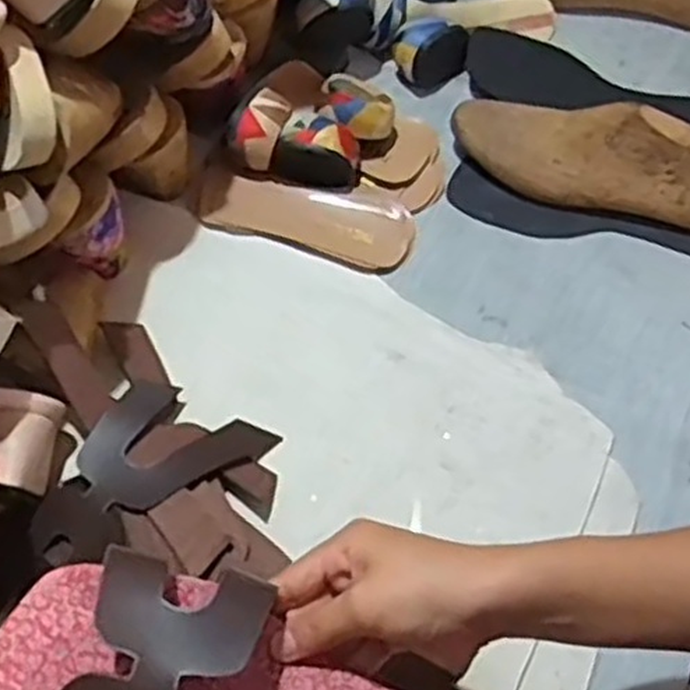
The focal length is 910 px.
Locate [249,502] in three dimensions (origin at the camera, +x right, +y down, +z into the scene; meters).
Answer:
(-0.060, 0.100, 0.596)

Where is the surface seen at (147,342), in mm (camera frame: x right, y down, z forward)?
(-139, -2, 658)

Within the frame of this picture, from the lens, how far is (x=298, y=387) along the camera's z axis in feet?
2.100

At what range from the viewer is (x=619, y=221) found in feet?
2.268

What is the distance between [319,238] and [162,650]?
0.371 metres

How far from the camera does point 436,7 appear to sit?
755mm

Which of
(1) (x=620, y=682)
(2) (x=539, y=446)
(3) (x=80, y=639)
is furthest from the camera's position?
(2) (x=539, y=446)

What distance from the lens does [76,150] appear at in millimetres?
565

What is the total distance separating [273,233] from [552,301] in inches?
8.52

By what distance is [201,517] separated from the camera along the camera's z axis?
0.563m

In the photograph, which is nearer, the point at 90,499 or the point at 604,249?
the point at 90,499

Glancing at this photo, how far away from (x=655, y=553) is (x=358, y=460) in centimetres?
23.9

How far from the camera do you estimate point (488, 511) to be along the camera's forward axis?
60.1cm

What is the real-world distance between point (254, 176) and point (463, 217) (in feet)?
0.550

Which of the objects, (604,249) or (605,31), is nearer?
(604,249)

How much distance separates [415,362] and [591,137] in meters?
0.213

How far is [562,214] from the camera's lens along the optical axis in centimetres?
70.0

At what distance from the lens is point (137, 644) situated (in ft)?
1.275

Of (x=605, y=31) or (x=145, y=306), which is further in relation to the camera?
(x=605, y=31)

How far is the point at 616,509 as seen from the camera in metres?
0.593

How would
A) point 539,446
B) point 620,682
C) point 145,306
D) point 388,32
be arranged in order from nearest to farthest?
point 620,682, point 539,446, point 145,306, point 388,32

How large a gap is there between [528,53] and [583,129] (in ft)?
0.505

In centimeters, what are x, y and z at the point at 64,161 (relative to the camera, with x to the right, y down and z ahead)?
(-16.7, -11.0, 55.4)
